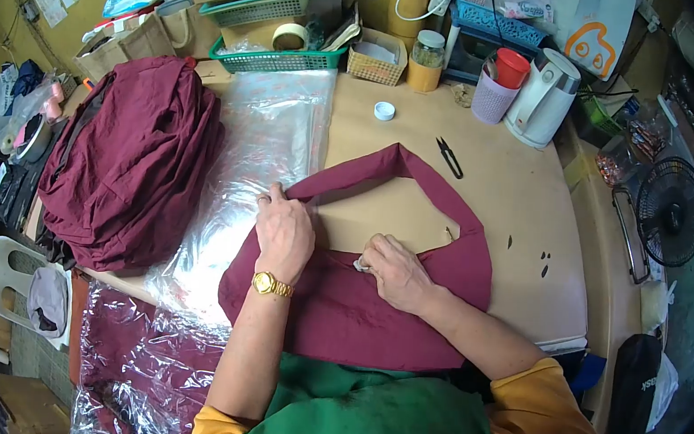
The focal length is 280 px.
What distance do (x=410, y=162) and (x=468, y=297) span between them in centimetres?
22.4

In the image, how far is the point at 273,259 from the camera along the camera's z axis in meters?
0.31

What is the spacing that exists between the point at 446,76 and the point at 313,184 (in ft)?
1.55

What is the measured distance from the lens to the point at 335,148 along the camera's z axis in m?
0.50

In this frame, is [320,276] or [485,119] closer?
[320,276]

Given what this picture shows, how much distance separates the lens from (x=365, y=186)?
1.517ft

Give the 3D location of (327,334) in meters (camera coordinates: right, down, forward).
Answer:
(-0.024, 0.154, 0.335)

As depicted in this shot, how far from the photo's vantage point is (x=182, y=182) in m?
0.36

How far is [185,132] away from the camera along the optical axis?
0.37 m

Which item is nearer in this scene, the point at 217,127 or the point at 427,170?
the point at 427,170

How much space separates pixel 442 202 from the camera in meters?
0.41

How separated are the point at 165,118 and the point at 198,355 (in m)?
0.44

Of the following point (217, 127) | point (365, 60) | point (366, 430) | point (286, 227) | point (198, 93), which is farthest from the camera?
point (365, 60)

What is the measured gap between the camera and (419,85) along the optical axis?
576 millimetres

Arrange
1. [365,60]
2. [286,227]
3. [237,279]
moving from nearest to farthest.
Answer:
[286,227]
[237,279]
[365,60]

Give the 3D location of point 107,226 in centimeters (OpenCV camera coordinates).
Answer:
(-33.3, 1.5, 27.5)

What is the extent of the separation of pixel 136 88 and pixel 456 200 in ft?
2.00

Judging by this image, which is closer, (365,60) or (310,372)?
(310,372)

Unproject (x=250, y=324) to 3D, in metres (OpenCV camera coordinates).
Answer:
(-0.103, 0.119, 0.272)

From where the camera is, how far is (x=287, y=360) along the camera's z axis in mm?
411

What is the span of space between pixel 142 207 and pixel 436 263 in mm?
437

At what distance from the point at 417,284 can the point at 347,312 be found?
0.10 meters

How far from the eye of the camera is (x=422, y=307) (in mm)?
354
